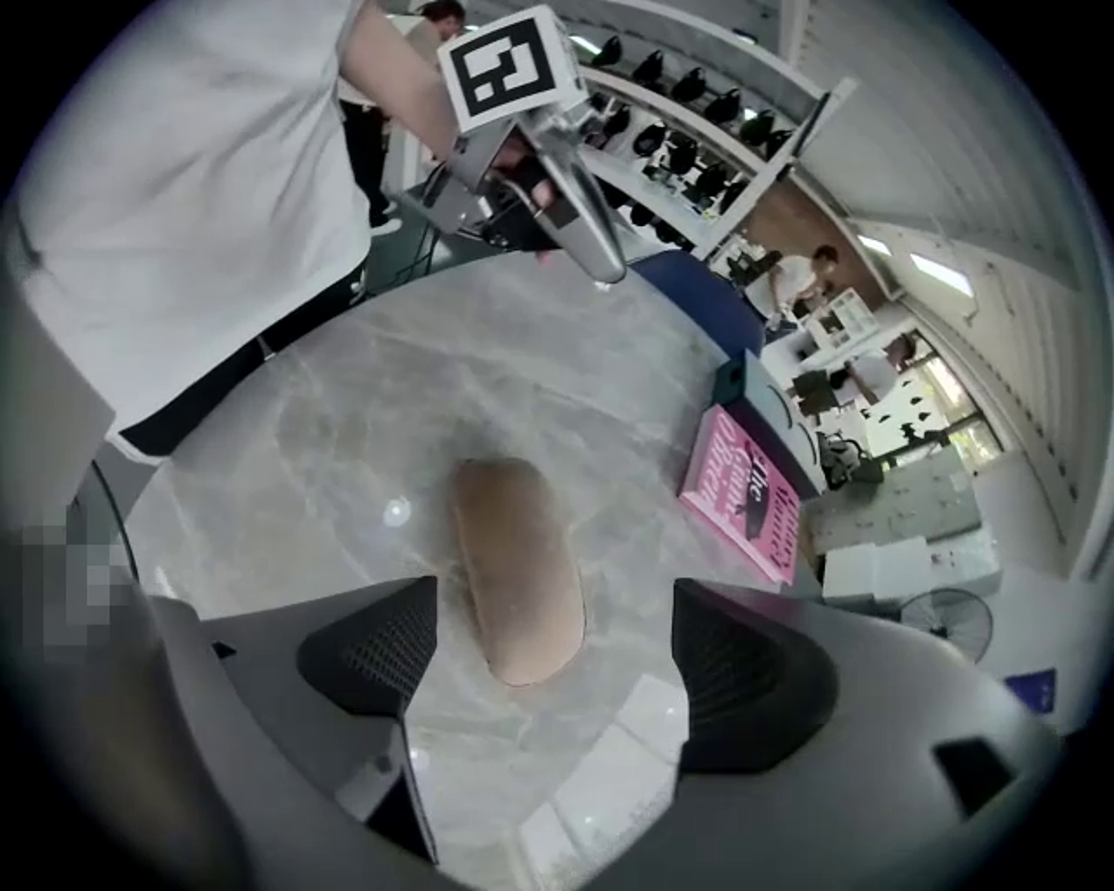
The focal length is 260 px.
In this image, the depth of the case is roughly 6.5 in.
The case measures 3.0 in across.
